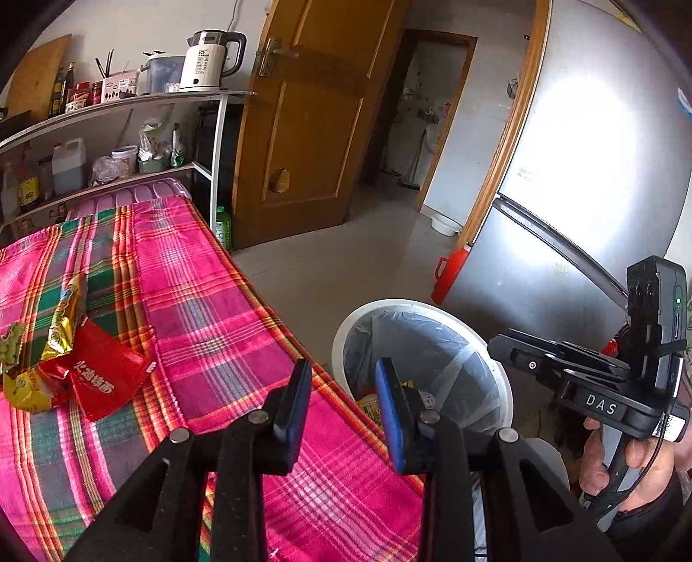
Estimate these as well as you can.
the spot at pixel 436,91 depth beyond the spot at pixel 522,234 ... 191 cm
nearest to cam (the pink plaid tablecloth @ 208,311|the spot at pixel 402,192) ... the pink plaid tablecloth @ 208,311
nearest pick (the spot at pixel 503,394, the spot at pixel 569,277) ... the spot at pixel 503,394
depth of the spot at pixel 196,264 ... 26 cm
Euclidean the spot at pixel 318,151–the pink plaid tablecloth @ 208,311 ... 120 cm
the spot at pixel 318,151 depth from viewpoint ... 117 cm
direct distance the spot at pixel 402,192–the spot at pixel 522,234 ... 266 cm
